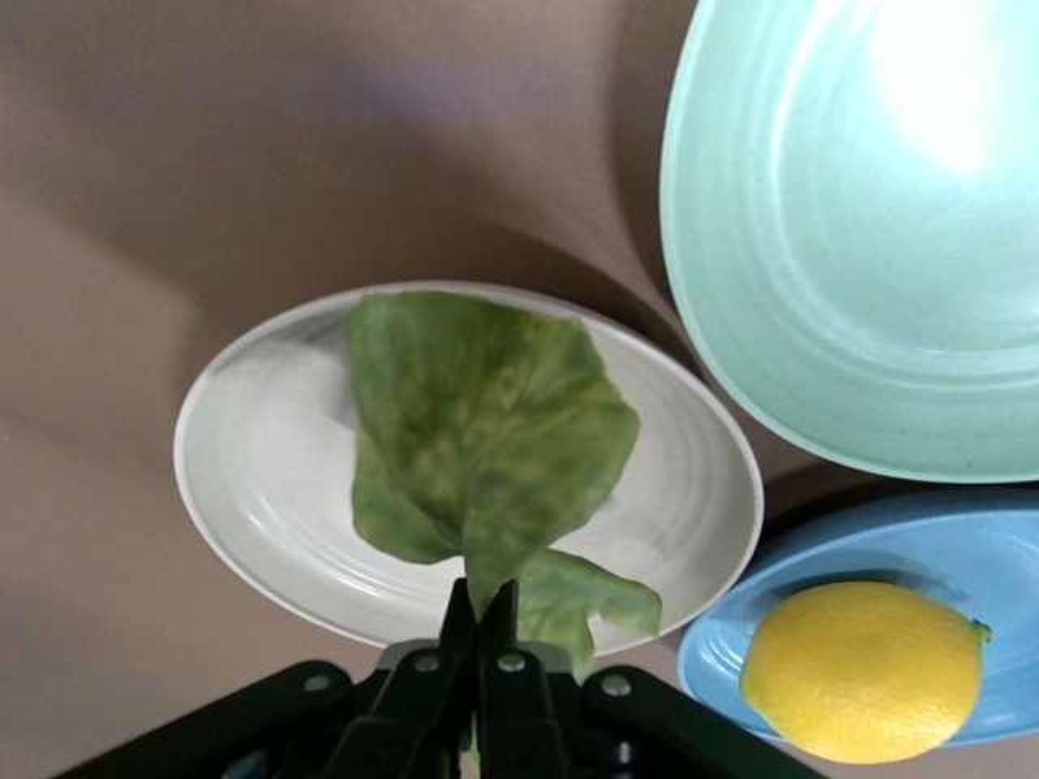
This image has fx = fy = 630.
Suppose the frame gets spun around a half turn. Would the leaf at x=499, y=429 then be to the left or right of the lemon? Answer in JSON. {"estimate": "right"}
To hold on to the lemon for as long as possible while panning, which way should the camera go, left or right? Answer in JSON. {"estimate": "right"}
